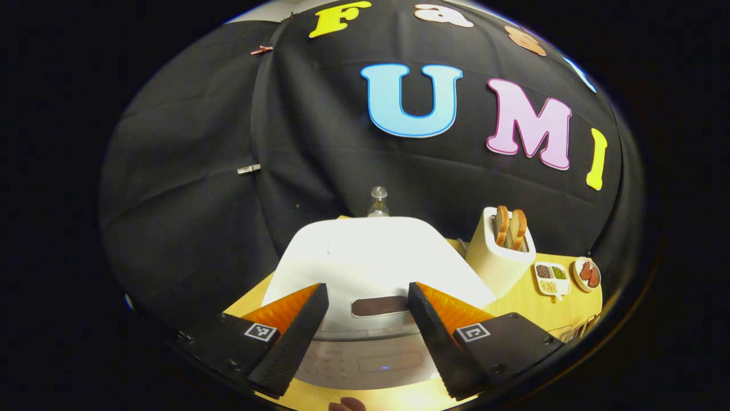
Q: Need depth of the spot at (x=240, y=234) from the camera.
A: ~67.7 cm
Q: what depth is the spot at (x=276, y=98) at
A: ~55.0 cm
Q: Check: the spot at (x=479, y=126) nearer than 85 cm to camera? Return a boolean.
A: true
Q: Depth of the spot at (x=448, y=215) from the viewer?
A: ~58.3 cm
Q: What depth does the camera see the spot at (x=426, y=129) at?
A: ~47.3 cm
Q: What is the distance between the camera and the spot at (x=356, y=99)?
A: ~48.9 cm
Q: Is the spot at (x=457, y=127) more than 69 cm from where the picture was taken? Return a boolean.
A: false
